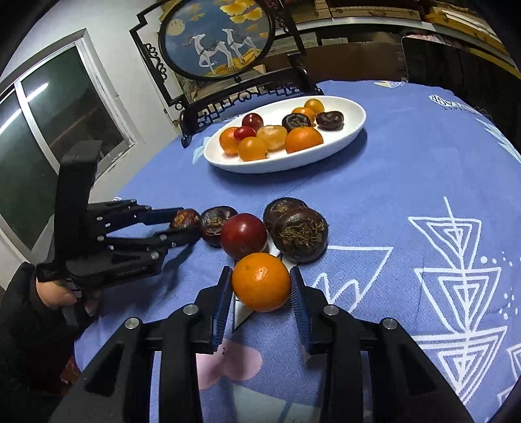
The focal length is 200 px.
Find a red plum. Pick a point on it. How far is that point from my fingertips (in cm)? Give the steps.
Where the fingertips would meet: pixel (263, 276), depth ≈ 12.9 cm
Red plum: pixel (243, 234), depth ≈ 15.1 cm
Ahead = object depth - fingertip depth = 15.1 - 12.9 = 2.2 cm
Right of the fingertips ≈ -1.5 cm
Down from the fingertips ≈ -2.7 cm
Distance = √(ahead² + right² + down²) = √(2.2² + (-1.5)² + (-2.7)²) = 3.8 cm
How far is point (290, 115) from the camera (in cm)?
26.9
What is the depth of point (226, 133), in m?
0.28
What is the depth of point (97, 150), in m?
0.12
